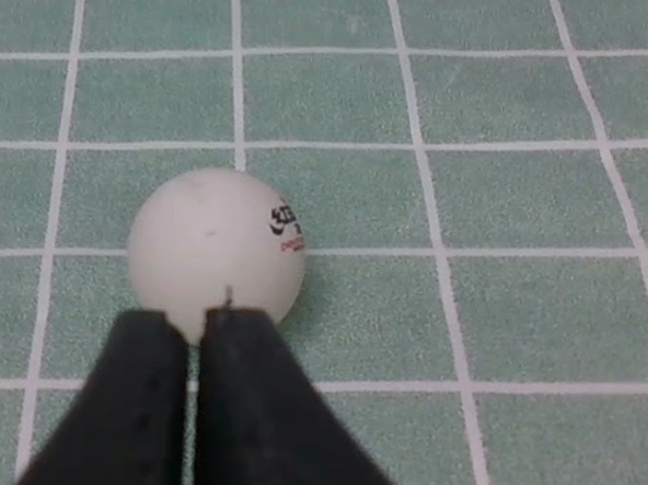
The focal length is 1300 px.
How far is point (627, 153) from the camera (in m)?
0.33
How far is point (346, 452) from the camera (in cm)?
8.9
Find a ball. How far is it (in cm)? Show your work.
Pixel: (218, 235)
Edges: (130, 275), (300, 227)
Apparent span = √((300 - 130)² + (275 - 227)²) = 177 px
Real span ≈ 3.8 cm
Depth = focal length · real span / apparent span = 1300 · 3.8 / 177 = 27.9 cm
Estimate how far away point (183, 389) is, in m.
0.10
